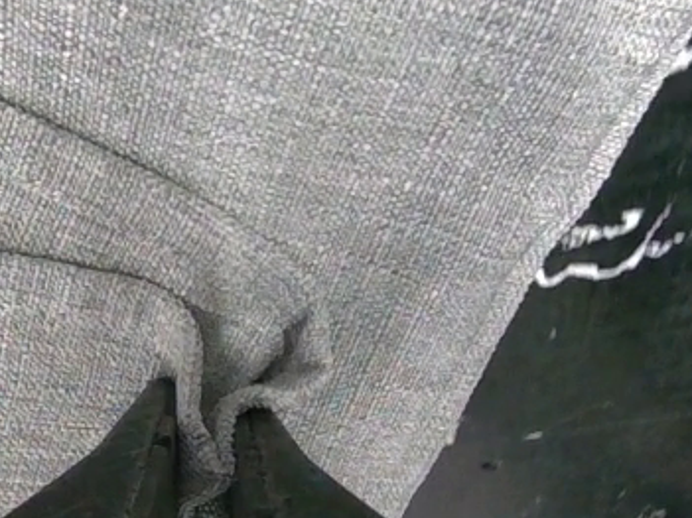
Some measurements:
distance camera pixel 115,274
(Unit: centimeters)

13.3

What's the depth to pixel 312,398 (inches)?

6.0

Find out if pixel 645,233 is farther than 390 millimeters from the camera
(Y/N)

N.

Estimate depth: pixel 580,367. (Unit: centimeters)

16.6

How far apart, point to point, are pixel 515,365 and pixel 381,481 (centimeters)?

3.4

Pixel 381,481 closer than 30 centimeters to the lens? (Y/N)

Y.

